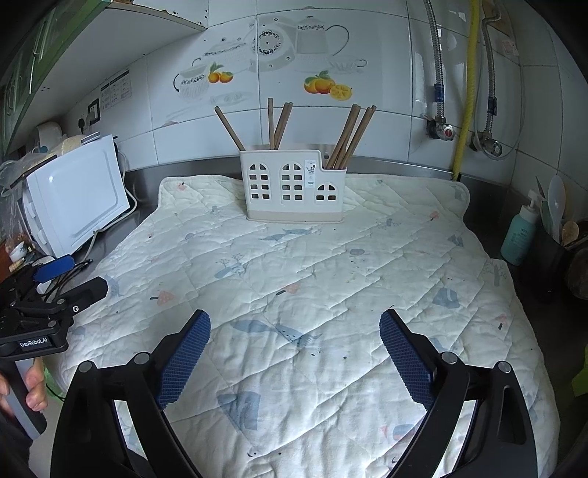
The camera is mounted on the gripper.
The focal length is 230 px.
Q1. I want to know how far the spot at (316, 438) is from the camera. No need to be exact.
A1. 14cm

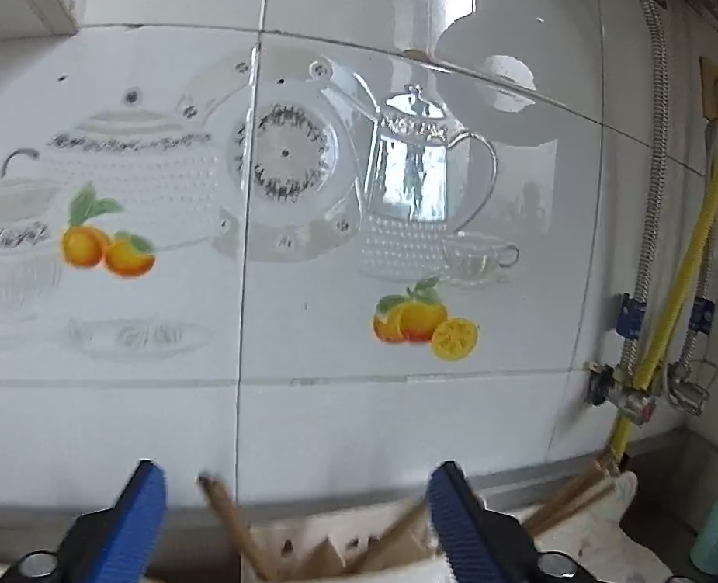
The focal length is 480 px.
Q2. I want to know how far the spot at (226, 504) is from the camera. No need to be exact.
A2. 20cm

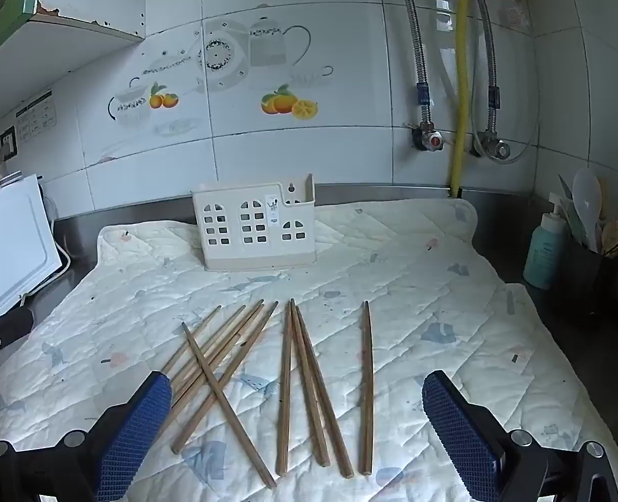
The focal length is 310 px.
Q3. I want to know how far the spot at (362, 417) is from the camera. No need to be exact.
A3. 24cm

